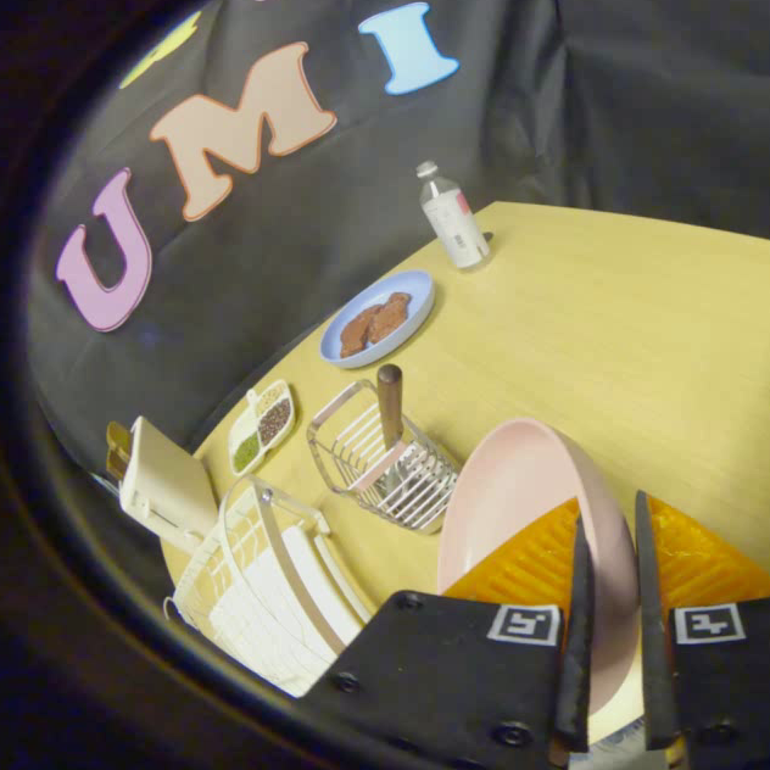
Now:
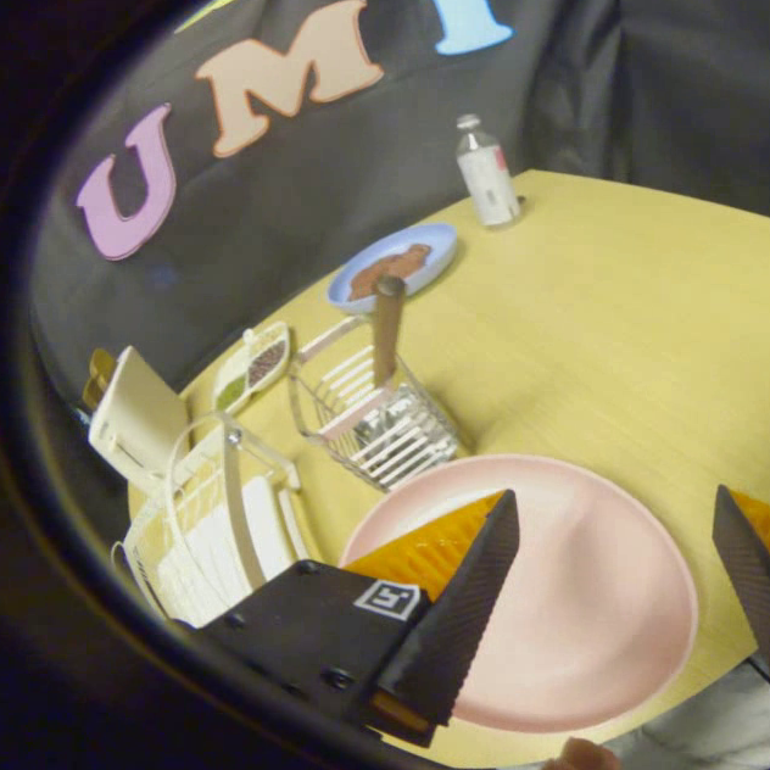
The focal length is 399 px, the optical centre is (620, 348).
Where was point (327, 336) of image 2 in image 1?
[334, 402]
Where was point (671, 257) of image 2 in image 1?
[633, 283]
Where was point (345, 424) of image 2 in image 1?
[368, 479]
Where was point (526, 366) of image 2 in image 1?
[514, 403]
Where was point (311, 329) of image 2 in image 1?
[311, 387]
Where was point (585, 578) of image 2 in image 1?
hidden
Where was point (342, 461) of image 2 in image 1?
[368, 507]
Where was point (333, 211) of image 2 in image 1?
[311, 263]
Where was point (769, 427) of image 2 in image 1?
[732, 437]
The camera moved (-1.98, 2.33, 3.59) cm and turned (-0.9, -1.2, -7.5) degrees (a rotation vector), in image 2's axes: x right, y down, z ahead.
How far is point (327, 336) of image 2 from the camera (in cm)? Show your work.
In image 1: (334, 402)
Lens distortion: too large to triangulate
Estimated depth ≈ 22.9 cm
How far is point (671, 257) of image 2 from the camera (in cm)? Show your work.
In image 1: (633, 283)
Lens distortion: too large to triangulate
Estimated depth ≈ 43.3 cm
